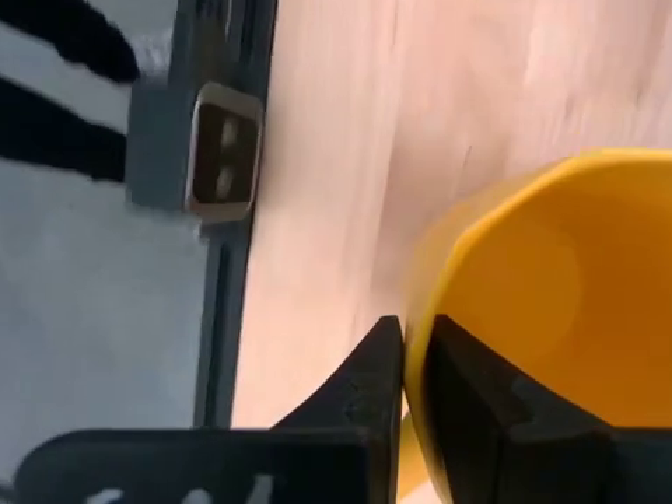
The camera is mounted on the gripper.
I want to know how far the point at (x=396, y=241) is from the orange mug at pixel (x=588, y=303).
7.5 cm
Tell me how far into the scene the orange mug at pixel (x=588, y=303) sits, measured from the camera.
15.1 cm
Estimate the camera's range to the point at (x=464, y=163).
17.4 cm
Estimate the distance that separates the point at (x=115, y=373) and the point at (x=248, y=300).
93.9 cm
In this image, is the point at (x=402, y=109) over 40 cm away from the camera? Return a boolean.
false
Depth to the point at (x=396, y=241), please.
18.5 cm
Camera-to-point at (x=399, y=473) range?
9.8 cm
